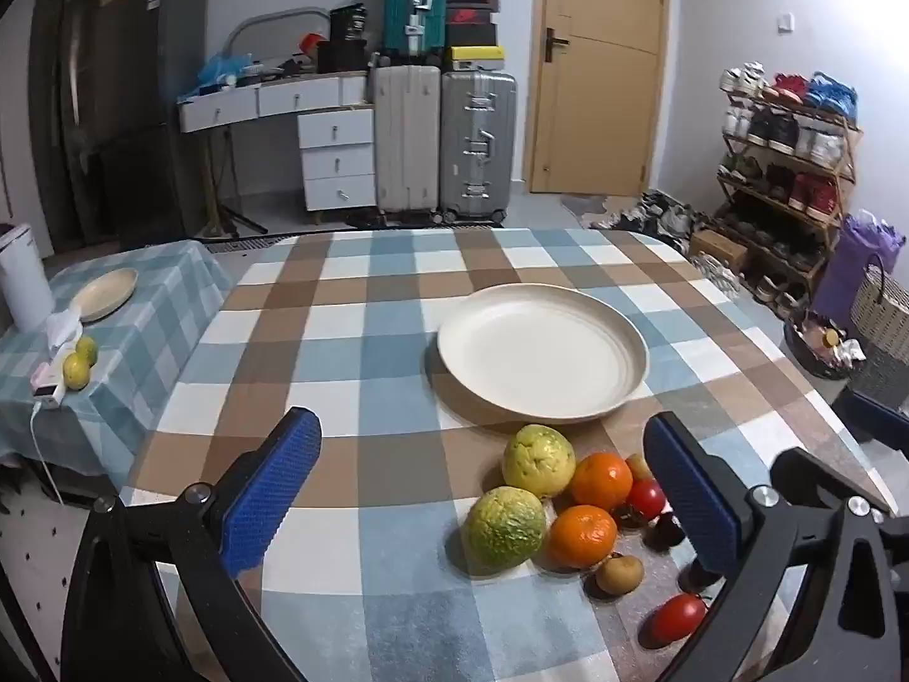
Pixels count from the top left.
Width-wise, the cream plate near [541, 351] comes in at 194mm.
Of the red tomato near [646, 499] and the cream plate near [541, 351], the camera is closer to the red tomato.
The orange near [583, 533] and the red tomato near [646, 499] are 55mm apart.
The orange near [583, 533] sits 188mm from the camera.
